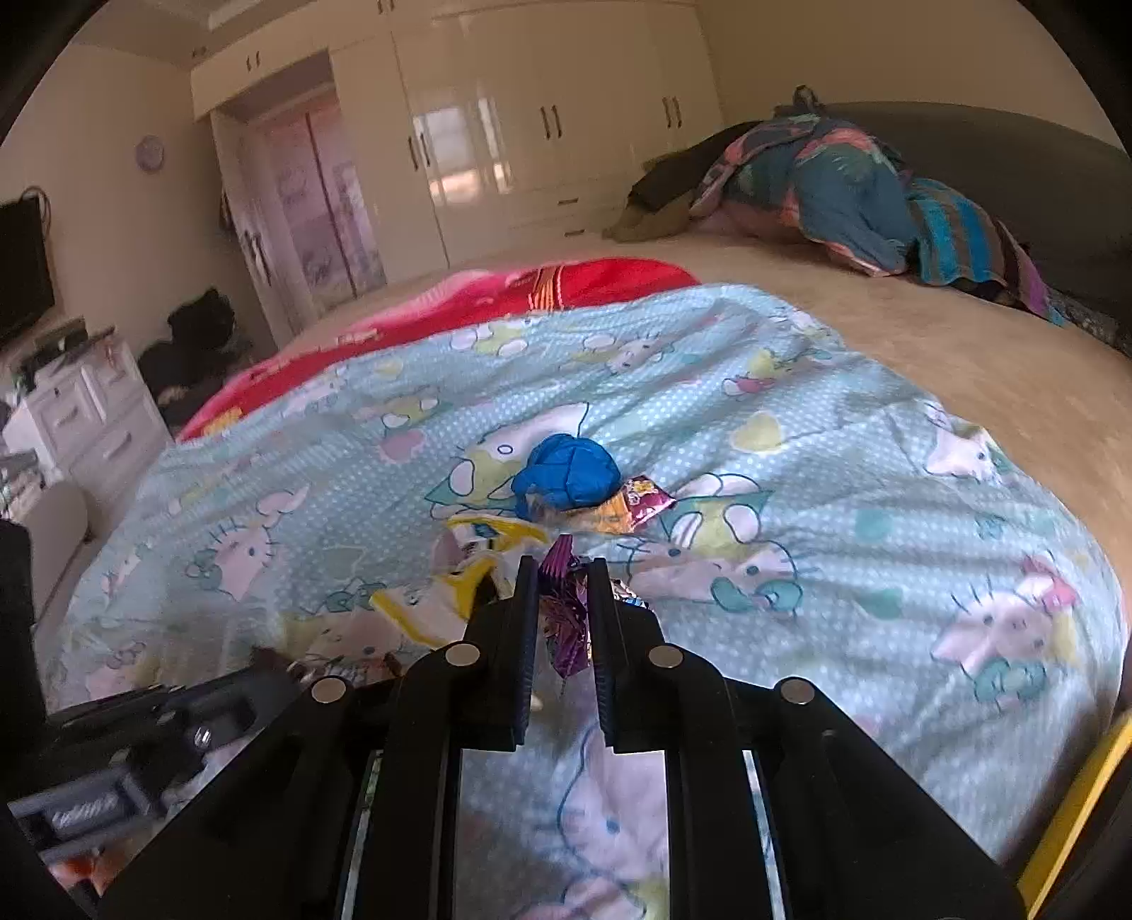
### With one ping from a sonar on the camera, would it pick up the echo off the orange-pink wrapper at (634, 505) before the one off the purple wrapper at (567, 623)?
no

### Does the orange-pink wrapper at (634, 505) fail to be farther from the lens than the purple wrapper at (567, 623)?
no

